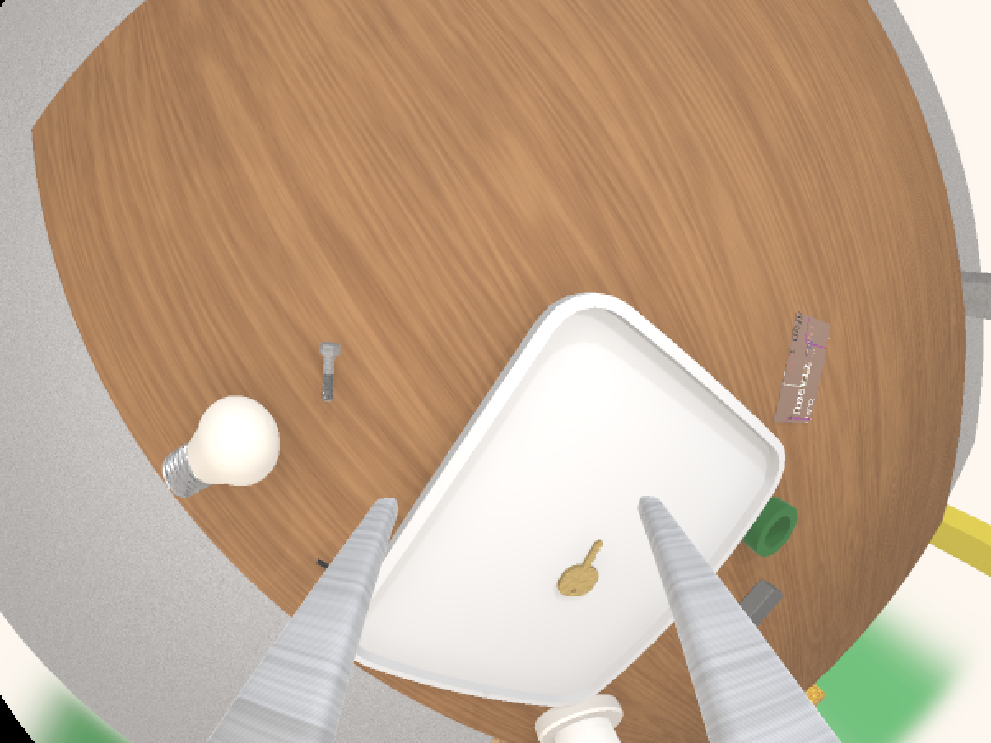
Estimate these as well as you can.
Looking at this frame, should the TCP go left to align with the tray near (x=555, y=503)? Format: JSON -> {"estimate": false}
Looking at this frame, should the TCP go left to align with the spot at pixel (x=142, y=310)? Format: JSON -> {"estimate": true}
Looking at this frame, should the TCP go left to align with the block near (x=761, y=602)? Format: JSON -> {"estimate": false}
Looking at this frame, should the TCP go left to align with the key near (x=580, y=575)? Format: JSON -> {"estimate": false}
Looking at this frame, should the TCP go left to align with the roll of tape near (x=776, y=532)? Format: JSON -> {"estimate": false}
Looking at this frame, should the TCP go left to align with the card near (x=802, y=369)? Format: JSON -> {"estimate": false}
